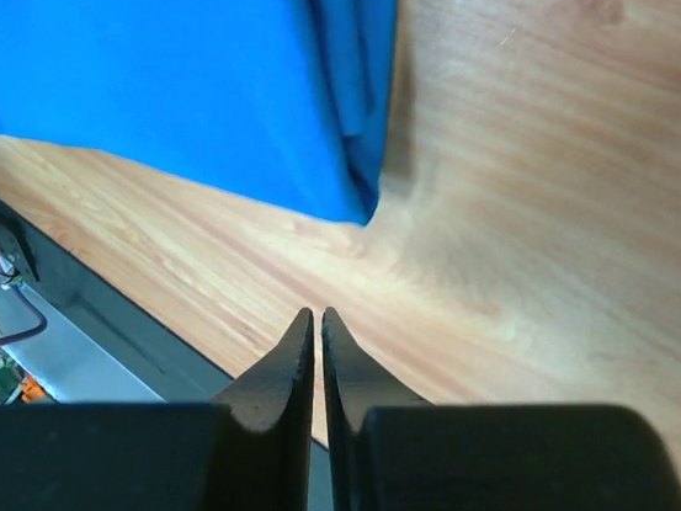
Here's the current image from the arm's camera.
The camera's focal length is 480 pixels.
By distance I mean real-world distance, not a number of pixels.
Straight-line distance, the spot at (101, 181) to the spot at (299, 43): 20.2cm.
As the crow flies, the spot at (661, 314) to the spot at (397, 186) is 7.8cm.
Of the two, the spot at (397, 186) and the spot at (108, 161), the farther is the spot at (108, 161).
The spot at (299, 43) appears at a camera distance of 10.6cm.
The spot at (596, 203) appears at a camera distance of 11.7cm.
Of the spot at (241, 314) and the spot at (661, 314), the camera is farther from the spot at (241, 314).
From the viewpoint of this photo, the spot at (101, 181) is 26.4cm away.
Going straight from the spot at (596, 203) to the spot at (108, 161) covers 22.8cm.
